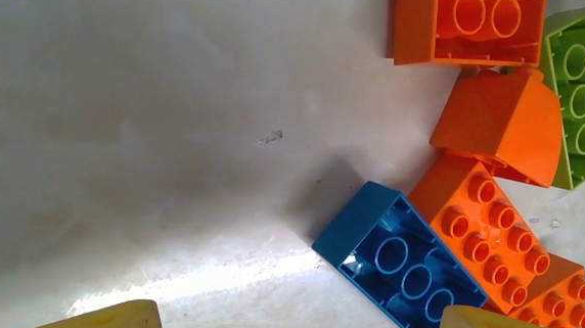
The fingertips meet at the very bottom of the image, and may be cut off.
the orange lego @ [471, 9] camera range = 13 cm.
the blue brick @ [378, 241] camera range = 13 cm.
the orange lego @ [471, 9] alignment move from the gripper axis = Right by 5 cm; up by 6 cm.
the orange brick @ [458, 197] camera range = 14 cm.
